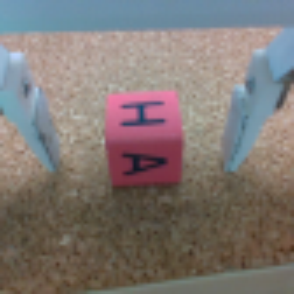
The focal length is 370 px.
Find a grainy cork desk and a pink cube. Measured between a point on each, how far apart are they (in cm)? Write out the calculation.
Grainy cork desk: pixel (148, 236), depth ≈ 16.9 cm
Pink cube: pixel (148, 141), depth ≈ 16.5 cm
Offset in the image plane ≈ 4.3 cm
Depth offset = 16.9 - 16.5 = 0.4 cm
Straight-line distance = sqrt(offset in the image plane^2 + depth offset^2) = sqrt(4.3^2 + 0.4^2) = 4.3 cm
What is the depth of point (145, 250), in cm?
16.5
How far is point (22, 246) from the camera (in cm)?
16.7
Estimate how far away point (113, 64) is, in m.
0.260
